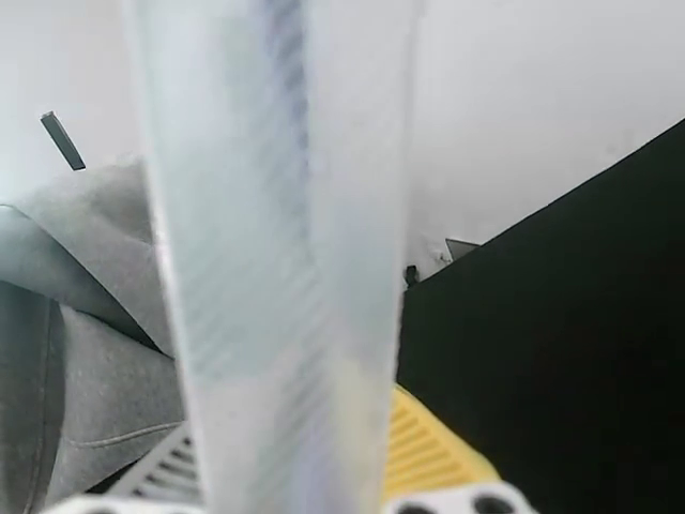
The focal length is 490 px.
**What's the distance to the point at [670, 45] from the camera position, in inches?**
The point at [670, 45] sits 25.3 inches from the camera.

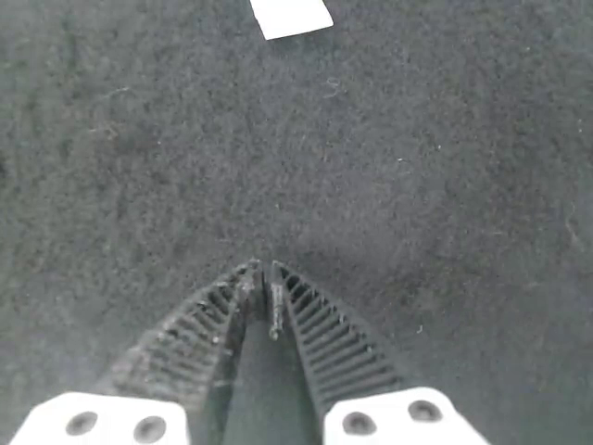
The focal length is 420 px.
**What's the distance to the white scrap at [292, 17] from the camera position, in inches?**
The white scrap at [292, 17] sits 5.8 inches from the camera.

